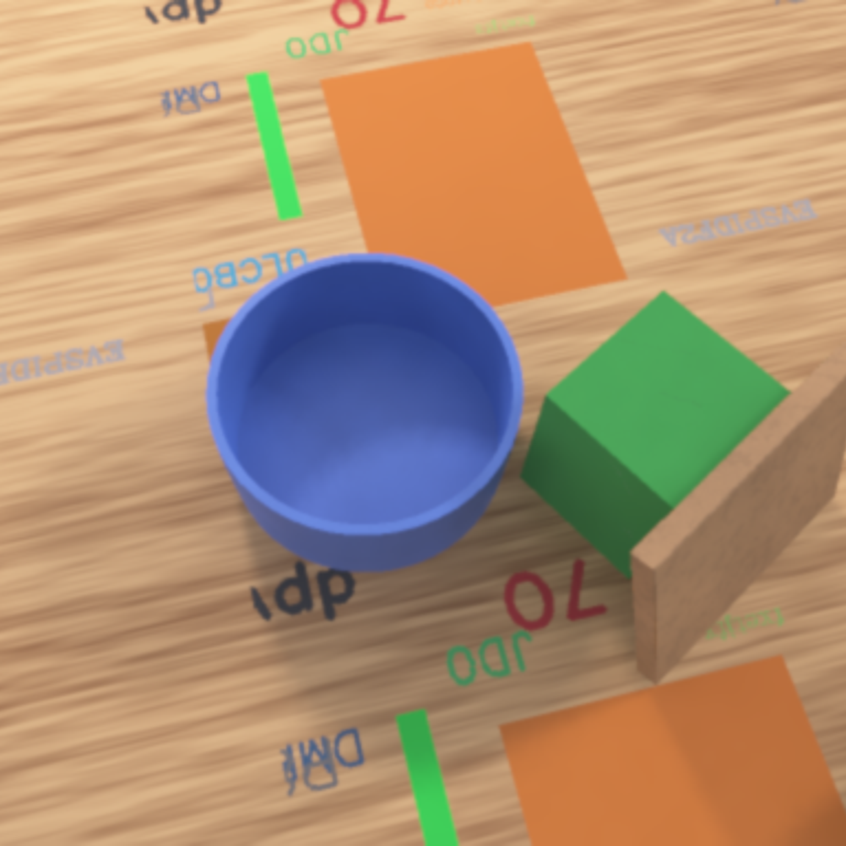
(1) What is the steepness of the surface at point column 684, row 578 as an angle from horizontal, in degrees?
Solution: 72 deg
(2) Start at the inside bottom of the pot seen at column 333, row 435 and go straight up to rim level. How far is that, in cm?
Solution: 4.1 cm
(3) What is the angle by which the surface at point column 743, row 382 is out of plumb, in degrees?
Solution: 90 deg
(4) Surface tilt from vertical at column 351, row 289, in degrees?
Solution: 1 deg
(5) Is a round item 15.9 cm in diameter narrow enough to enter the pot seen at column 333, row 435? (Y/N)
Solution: N
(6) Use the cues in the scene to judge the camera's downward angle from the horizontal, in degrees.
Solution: 65 deg
